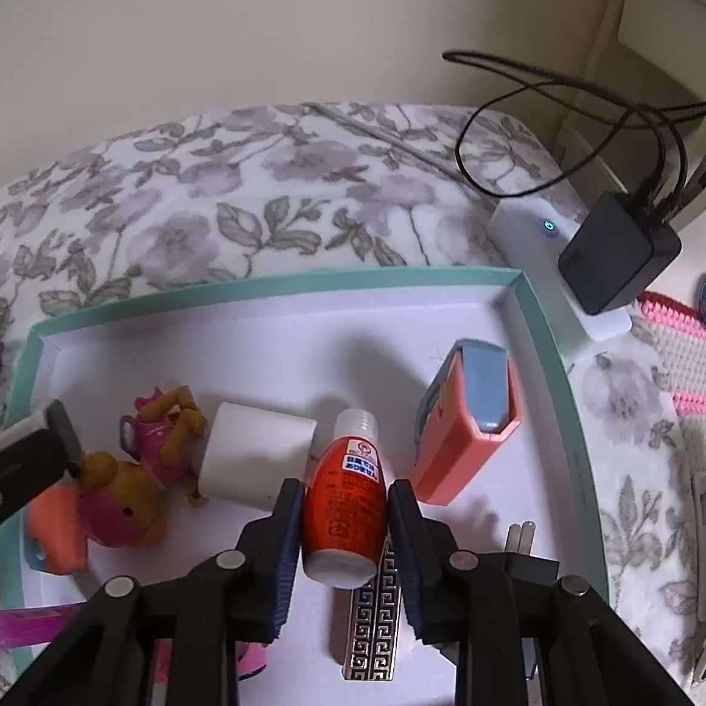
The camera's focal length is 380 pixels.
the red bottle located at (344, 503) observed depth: 108 millimeters.
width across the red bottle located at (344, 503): 26 millimeters.
